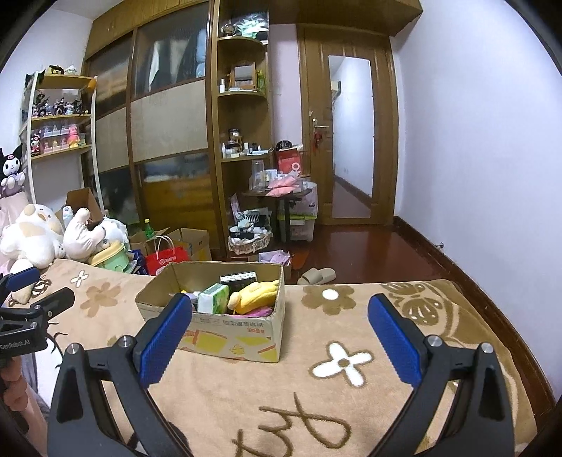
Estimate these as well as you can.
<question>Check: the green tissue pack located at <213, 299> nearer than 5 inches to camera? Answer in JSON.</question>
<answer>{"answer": false}</answer>
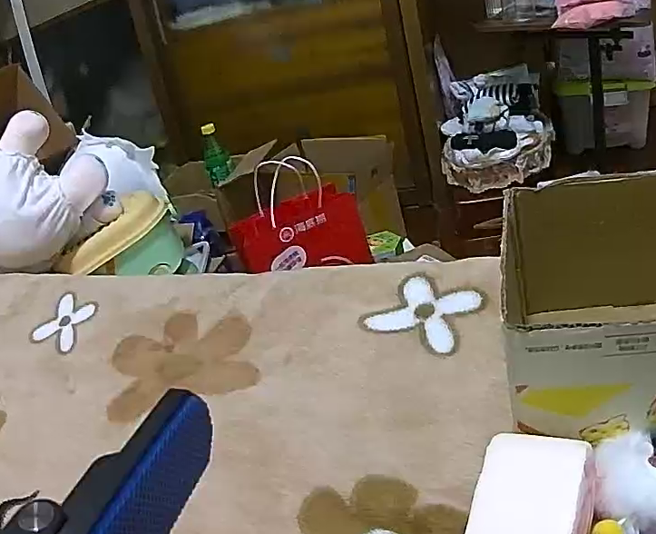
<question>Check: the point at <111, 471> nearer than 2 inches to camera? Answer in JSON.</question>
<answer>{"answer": false}</answer>
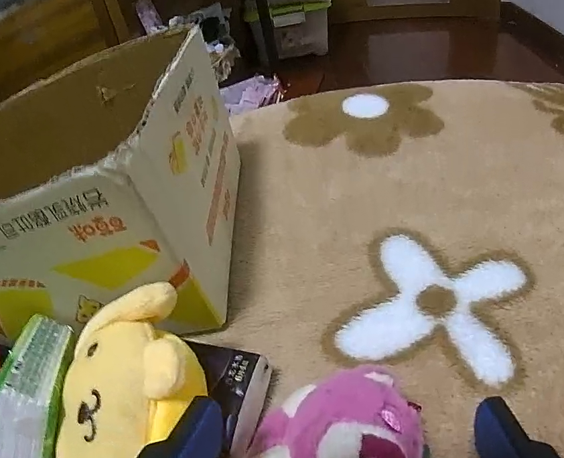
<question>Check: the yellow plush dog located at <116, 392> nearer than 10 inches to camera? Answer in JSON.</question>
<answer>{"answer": true}</answer>
